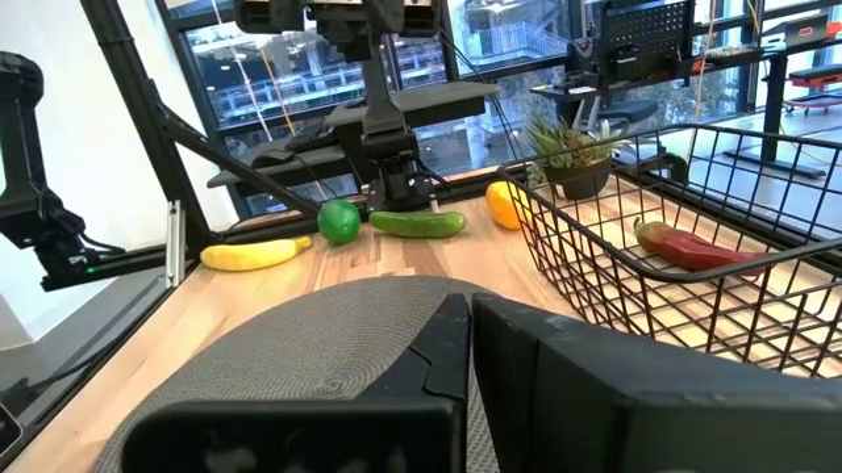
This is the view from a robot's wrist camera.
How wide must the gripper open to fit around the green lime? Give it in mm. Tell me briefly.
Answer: The green lime: about 66 millimeters.
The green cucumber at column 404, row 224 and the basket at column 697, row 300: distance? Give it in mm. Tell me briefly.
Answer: Just about 389 millimeters.
